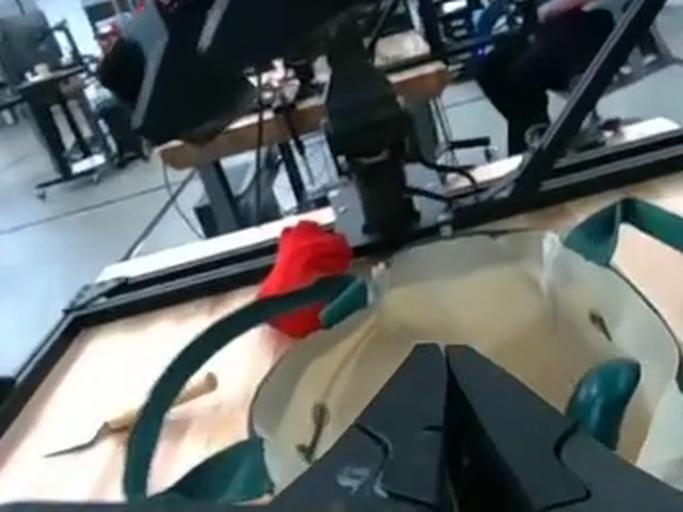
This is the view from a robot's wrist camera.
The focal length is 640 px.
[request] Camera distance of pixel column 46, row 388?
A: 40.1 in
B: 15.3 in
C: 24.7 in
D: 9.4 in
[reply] C
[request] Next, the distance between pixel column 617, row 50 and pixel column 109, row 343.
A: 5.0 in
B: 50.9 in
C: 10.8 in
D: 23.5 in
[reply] D
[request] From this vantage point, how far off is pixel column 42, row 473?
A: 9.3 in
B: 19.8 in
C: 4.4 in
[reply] B
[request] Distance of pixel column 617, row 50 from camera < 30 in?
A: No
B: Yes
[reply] B
